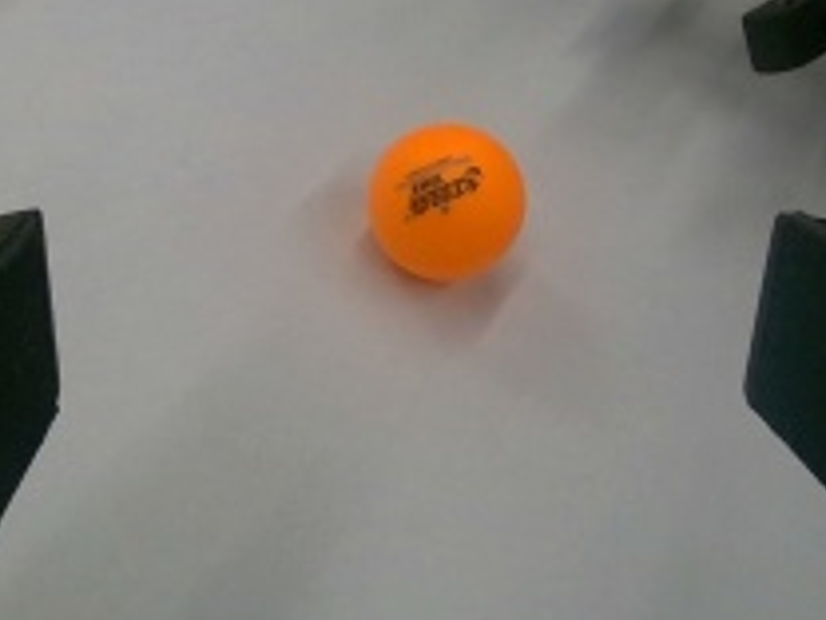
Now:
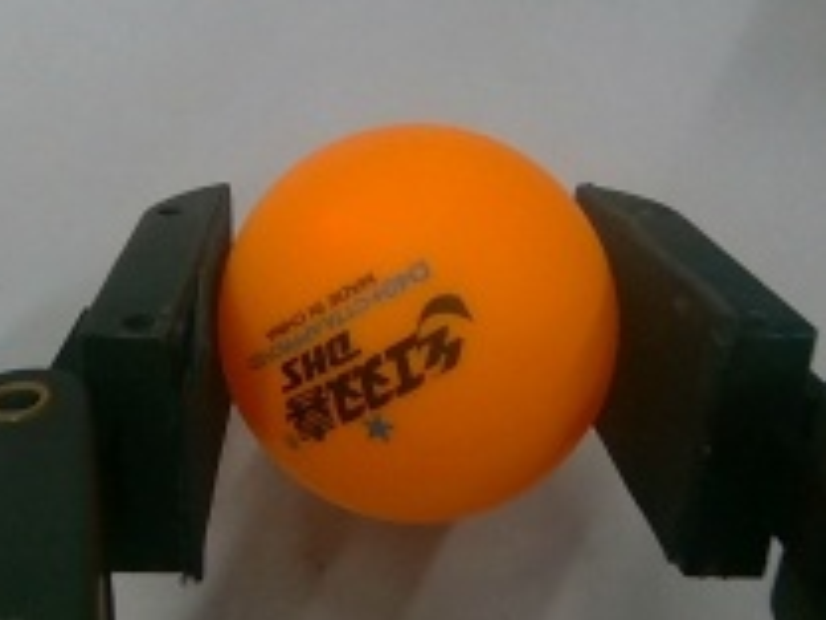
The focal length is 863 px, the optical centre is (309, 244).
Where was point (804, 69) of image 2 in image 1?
[606, 128]
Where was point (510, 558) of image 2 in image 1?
[437, 304]
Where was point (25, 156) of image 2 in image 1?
[196, 105]
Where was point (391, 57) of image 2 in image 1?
[389, 89]
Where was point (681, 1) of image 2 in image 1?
[545, 87]
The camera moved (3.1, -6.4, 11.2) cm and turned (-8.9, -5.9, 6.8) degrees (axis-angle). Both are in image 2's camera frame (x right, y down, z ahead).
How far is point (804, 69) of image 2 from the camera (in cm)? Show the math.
Match in image 1: (606, 128)
Lens distortion: small
Corrected for the turn = (606, 128) rotated by (8.9, 5.9, -6.8) degrees = (697, -64)
Parallax in y = -64 - 69 = -133 px
Pixels from centre = -64 - 244 = -308 px
Depth = (focal length * move down - pixels from centre * move ahead) / parallax = (863 * (-6.4) - (-308) * 11.2) / (-133) = (-5523.2 - (-3449.6)) / (-133) = -2073.6 / (-133) = 15.6 cm
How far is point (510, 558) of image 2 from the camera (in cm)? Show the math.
Match in image 1: (437, 304)
Lens distortion: small
Corrected for the turn = (437, 304) rotated by (8.9, 5.9, -6.8) degrees = (528, 148)
Parallax in y = 148 - 558 = -410 px
Pixels from centre = 148 - 244 = -96 px
Depth = (focal length * move down - pixels from centre * move ahead) / parallax = (863 * (-6.4) - (-96) * 11.2) / (-410) = (-5523.2 - (-1075.2)) / (-410) = -4448 / (-410) = 10.8 cm
